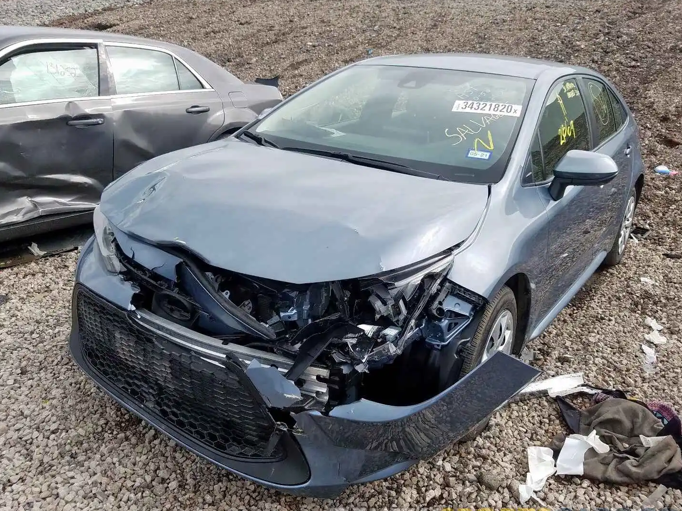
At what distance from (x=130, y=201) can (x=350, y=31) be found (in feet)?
39.3

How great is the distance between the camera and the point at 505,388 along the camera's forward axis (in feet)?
6.93

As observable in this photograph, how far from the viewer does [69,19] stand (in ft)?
52.4

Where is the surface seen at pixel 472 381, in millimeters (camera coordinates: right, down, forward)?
(469, 451, 2105)

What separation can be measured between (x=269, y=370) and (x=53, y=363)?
178 cm

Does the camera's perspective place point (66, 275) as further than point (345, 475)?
Yes

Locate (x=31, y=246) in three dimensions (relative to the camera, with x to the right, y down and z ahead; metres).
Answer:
(-2.36, -0.07, 4.53)

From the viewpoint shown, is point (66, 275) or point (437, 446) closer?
point (437, 446)

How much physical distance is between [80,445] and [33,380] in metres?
0.62

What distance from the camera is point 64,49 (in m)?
4.47

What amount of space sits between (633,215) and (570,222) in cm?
252

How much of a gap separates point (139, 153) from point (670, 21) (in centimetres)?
1173

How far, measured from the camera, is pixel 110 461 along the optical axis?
8.43 ft

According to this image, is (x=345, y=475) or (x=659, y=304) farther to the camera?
(x=659, y=304)

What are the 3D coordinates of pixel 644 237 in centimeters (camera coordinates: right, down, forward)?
(288, -17, 561)

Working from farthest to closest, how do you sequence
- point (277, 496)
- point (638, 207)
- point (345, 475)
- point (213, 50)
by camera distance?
point (213, 50), point (638, 207), point (277, 496), point (345, 475)

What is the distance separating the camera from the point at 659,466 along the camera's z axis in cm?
265

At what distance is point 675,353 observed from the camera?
369cm

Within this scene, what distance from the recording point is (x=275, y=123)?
3587mm

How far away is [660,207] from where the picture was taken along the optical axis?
623cm

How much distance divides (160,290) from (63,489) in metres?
0.95

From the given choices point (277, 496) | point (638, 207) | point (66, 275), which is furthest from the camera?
point (638, 207)

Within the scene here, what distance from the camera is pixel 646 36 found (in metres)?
11.3
